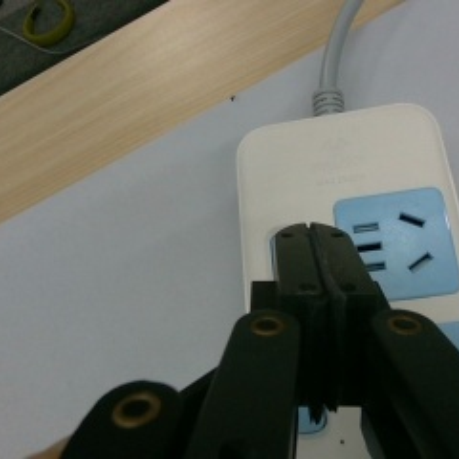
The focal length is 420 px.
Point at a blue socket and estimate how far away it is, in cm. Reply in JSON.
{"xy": [396, 245], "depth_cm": 12.8}
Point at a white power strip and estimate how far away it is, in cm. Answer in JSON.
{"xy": [368, 173], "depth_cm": 13.7}
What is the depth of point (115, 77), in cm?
23.7
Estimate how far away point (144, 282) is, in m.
0.171
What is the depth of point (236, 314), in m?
0.160
